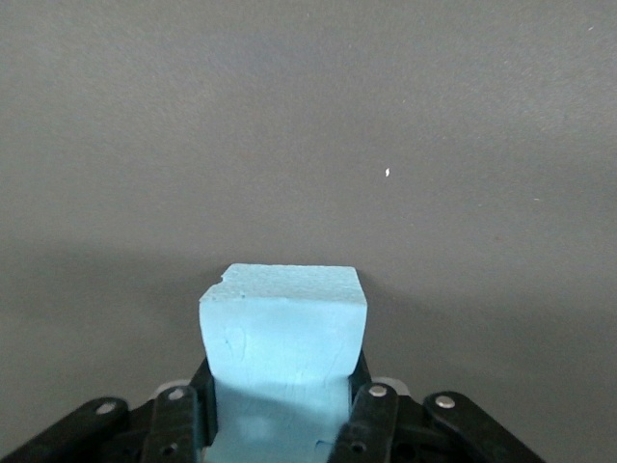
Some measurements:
Is the separation between pixel 260,387 and the camera under 6 cm?
[A] No
[B] Yes
[A] No
How far from the camera would you say pixel 82,291 is?
[A] 19.1 cm
[B] 9.3 cm
[A] 19.1 cm
Estimate how far from the lens pixel 189,109 is.
[A] 17.7 cm
[B] 8.9 cm
[A] 17.7 cm
I want to know how far pixel 247,27 is from the camera.
[A] 59.0 cm
[B] 17.2 cm
[C] 31.8 cm
[D] 9.3 cm
[B] 17.2 cm
